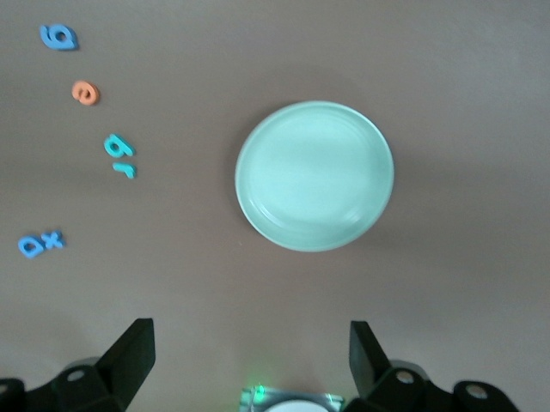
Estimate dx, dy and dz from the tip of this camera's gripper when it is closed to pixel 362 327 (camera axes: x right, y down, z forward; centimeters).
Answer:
(4.6, -1.0, -2.6)

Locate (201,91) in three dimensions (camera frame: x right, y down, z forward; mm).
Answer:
(-90, -139, 397)

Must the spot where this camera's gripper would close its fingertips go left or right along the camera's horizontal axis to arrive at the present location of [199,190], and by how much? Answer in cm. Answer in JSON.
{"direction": "left", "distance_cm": 9.3}

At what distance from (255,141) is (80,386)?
0.333 m

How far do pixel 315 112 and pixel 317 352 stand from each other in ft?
1.338

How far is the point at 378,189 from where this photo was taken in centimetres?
43.5

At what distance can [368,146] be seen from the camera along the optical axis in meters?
0.416

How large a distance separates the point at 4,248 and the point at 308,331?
1.569 feet

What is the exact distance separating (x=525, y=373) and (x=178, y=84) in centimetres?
76.0

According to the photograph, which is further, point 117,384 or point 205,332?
point 205,332

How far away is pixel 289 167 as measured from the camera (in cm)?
43.2

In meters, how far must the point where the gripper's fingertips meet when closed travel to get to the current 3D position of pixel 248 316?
0.395

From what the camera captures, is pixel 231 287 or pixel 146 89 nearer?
pixel 146 89

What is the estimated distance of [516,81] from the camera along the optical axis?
0.397m

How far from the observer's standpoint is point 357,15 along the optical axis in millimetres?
366

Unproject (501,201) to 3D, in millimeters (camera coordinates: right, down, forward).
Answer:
(314, -8, 462)

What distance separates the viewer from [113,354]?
118 mm

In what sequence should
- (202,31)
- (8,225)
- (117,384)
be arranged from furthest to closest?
(8,225) > (202,31) > (117,384)

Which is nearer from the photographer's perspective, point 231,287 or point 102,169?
point 102,169

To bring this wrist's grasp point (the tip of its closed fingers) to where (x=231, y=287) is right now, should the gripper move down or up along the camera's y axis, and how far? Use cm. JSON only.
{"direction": "down", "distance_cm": 6.4}

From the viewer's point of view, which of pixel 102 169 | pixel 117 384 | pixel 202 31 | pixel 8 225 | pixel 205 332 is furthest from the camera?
pixel 205 332

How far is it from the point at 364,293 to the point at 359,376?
41.6 centimetres

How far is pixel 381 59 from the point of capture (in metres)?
0.385

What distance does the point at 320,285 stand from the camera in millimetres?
516

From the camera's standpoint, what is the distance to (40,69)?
38.3cm

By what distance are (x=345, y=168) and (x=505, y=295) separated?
1.160 ft

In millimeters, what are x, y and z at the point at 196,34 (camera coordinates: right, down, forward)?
(-91, -194, 372)
